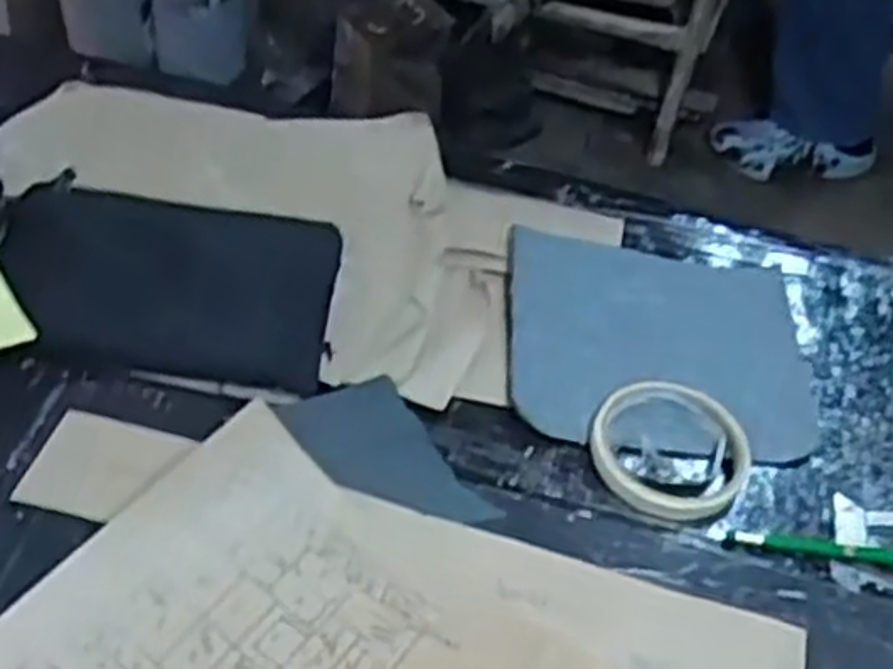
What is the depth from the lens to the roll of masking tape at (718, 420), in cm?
59.8
